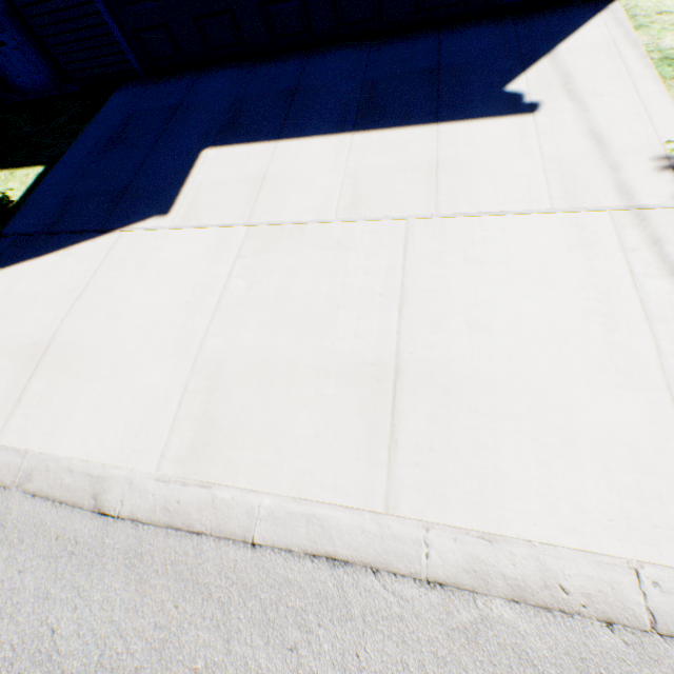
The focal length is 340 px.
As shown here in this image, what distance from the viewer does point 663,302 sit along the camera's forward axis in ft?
9.78

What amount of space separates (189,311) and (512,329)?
3506 mm

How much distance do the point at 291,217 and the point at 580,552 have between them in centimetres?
444

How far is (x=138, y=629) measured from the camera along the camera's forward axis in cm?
259

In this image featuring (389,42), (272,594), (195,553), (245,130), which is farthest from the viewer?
(389,42)

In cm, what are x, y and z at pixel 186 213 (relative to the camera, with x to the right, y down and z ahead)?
(-224, -185, 504)

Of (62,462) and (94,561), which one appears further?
(62,462)

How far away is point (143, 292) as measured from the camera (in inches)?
171

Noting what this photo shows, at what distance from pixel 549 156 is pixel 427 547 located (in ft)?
15.0

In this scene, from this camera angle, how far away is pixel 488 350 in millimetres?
3061

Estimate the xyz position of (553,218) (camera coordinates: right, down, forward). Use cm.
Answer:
(238, -130, 371)

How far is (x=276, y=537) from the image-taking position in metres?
2.71

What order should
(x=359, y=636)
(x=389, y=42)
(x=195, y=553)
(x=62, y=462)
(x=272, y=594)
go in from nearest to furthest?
(x=359, y=636) → (x=272, y=594) → (x=195, y=553) → (x=62, y=462) → (x=389, y=42)

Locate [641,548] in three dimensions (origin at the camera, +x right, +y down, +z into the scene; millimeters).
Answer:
(2027, 1404, 2240)

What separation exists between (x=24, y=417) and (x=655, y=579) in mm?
5774

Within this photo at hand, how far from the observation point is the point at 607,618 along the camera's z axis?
2115mm

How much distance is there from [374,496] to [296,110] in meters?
6.19

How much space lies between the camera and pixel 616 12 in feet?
17.7

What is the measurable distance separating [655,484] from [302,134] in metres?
6.01

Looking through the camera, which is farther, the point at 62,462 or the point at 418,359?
the point at 62,462

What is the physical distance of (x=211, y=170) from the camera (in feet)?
17.9

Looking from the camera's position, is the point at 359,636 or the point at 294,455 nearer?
the point at 359,636

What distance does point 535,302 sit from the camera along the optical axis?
3.22 metres
